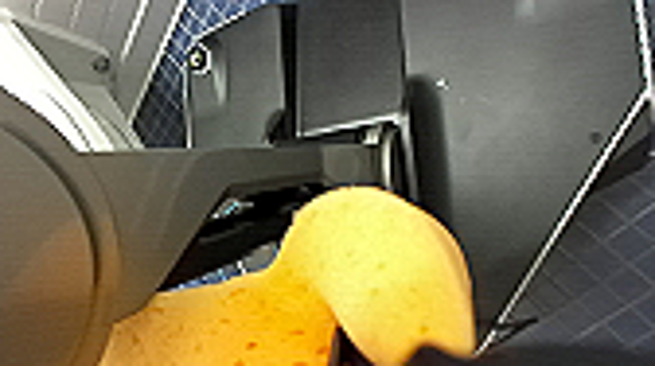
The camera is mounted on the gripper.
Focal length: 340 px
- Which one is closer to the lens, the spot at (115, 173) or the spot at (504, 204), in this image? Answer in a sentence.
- That's the spot at (115, 173).
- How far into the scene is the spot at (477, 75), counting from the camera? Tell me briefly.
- 39.1cm or so.
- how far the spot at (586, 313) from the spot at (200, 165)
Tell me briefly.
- ~76.4cm
